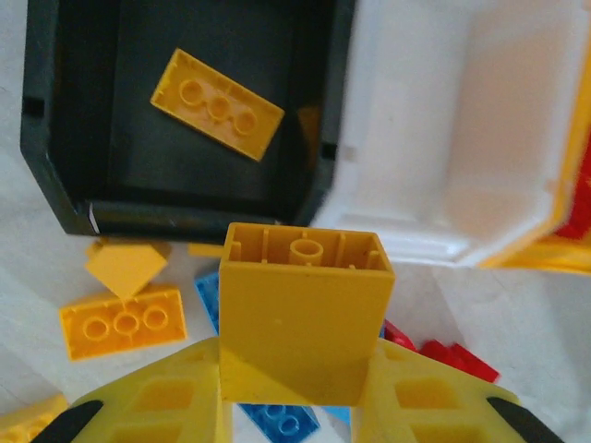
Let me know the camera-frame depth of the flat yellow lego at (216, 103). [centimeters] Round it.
20 centimeters
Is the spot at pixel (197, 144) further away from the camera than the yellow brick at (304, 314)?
yes
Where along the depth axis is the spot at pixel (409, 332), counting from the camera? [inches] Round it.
11 inches
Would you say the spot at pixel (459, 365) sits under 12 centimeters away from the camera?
no
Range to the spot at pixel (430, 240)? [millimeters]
214 millimeters
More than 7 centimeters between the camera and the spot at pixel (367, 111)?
yes
